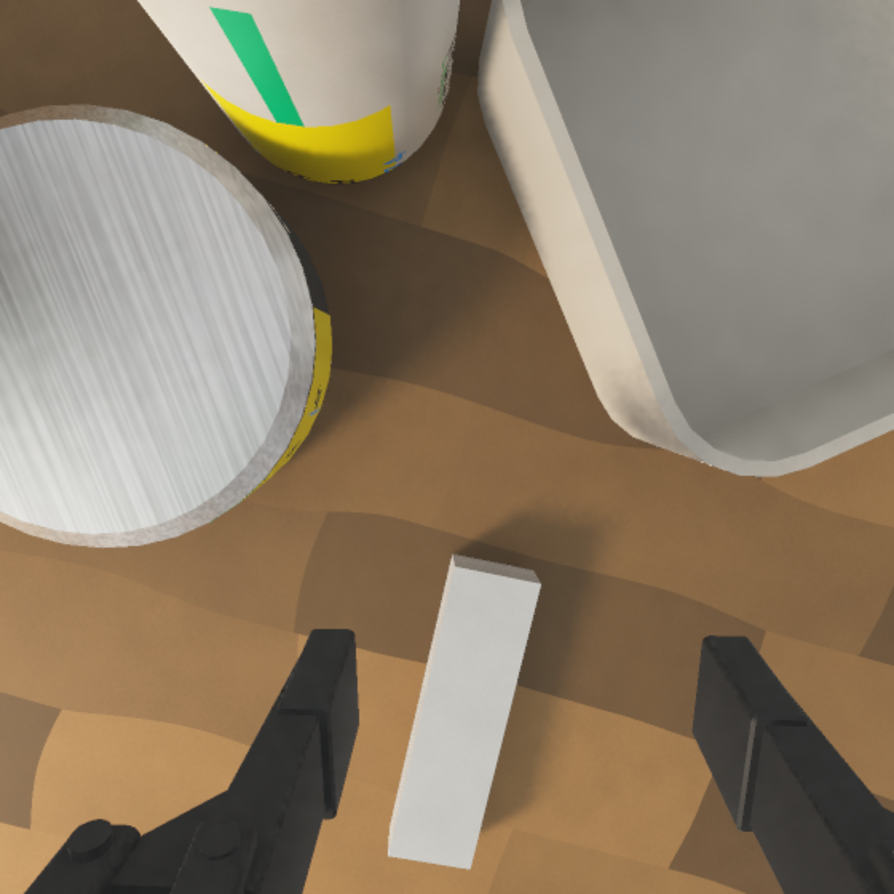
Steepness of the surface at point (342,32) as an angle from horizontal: 90 degrees
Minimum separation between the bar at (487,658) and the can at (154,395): 0.047 m
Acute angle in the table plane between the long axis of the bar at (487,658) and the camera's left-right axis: 77 degrees
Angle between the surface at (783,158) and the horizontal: 0 degrees
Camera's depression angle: 82 degrees
